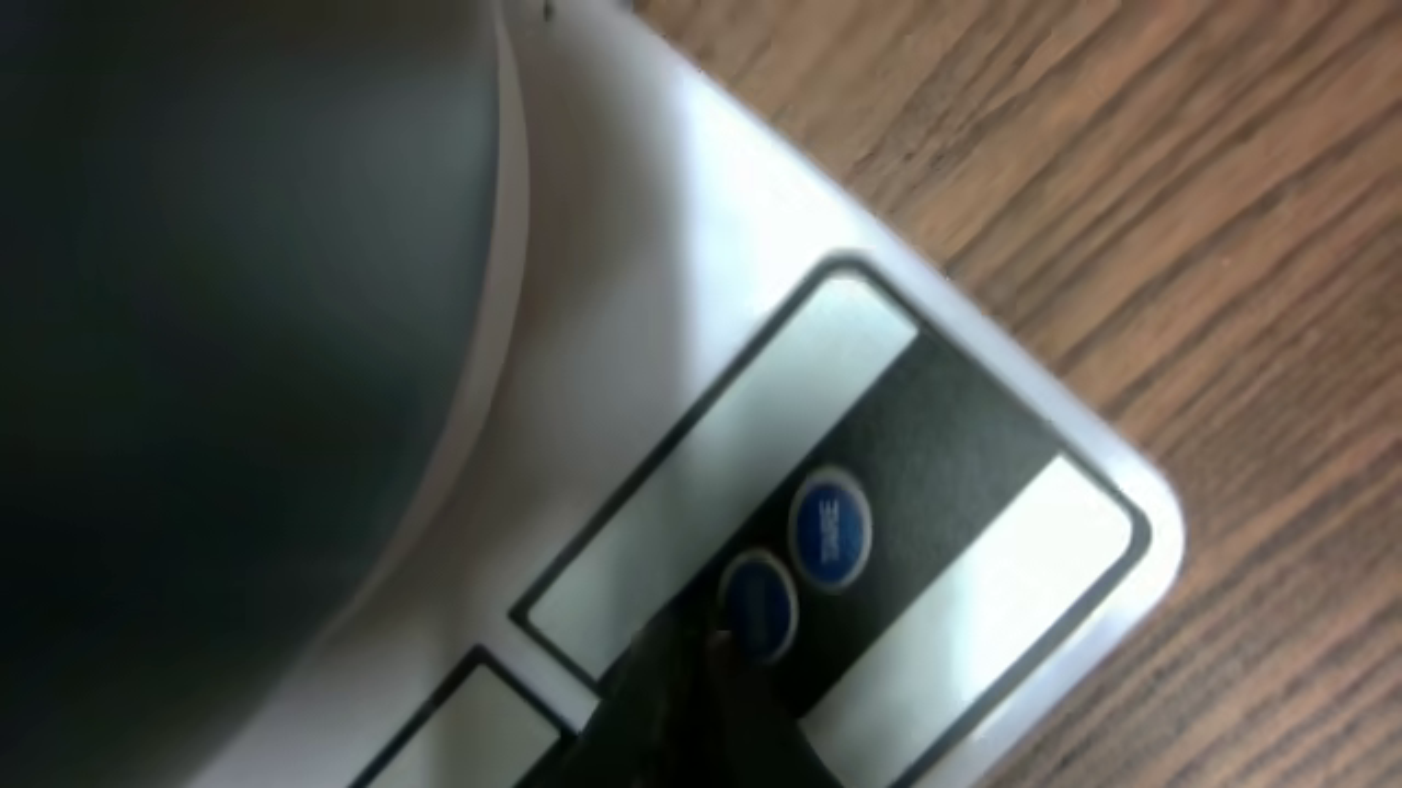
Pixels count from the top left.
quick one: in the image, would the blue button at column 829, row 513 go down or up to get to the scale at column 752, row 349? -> Up.
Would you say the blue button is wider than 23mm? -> No.
